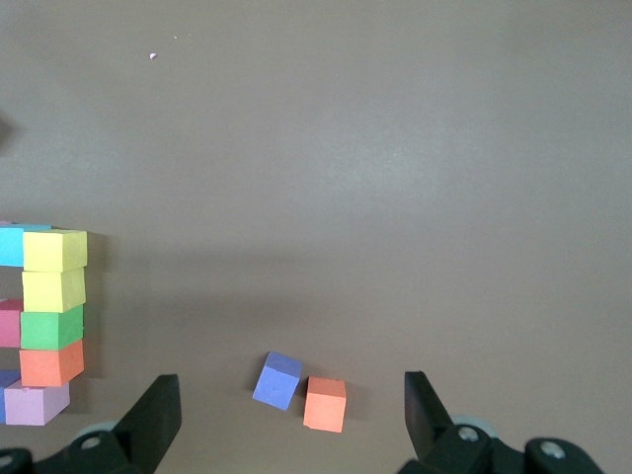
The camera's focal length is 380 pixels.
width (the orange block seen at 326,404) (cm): 6.1
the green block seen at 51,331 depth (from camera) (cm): 58.2
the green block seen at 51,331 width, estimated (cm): 5.8
